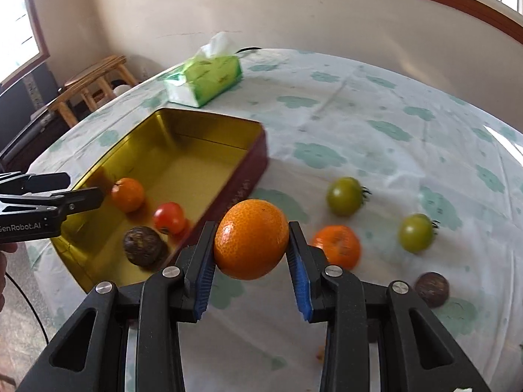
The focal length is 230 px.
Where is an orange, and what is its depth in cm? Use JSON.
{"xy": [251, 239], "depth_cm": 9.3}
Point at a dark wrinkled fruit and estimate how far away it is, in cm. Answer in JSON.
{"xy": [143, 246], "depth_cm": 18.3}
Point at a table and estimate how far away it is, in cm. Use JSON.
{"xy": [383, 147], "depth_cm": 26.6}
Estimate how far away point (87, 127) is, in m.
0.430
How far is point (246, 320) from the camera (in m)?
0.153
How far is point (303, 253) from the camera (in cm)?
8.9
